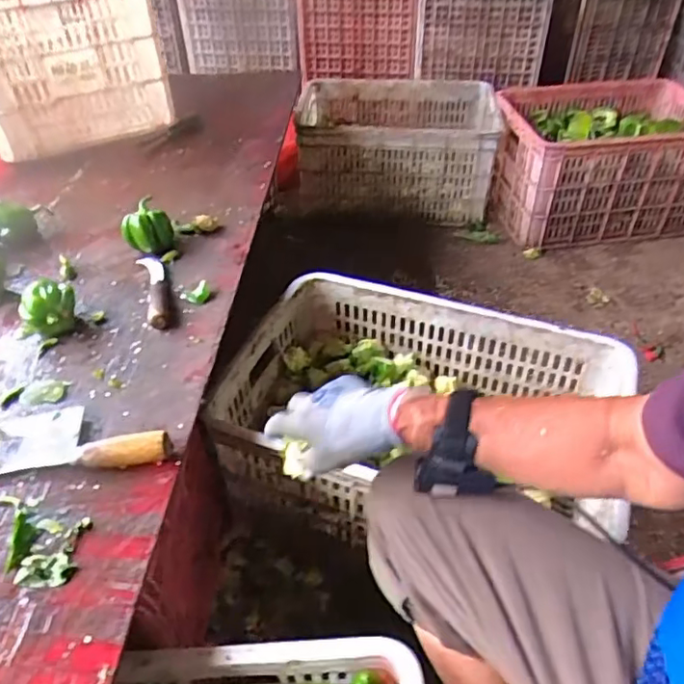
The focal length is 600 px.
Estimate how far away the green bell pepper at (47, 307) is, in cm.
77.7
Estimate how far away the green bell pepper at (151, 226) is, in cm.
91.5
